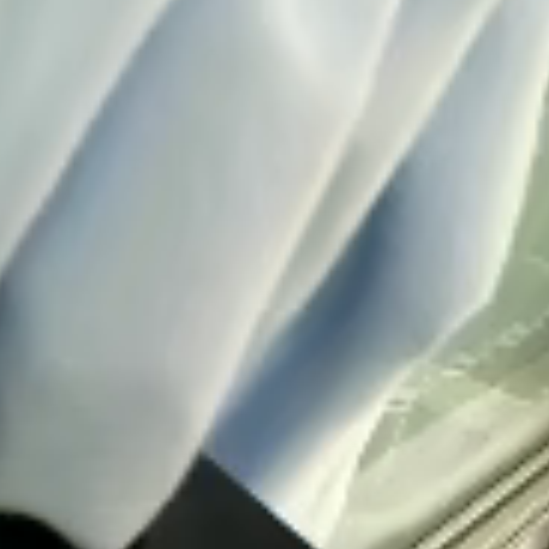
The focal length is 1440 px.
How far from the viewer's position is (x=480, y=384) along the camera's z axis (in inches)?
16.62

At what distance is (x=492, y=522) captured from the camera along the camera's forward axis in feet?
1.553

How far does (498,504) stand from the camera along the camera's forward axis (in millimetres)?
482

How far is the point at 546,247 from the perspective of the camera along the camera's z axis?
0.413 meters

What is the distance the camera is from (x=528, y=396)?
47.1cm

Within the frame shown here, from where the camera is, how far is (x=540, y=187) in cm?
38.5

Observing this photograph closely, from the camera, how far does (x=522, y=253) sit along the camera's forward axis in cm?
39.9
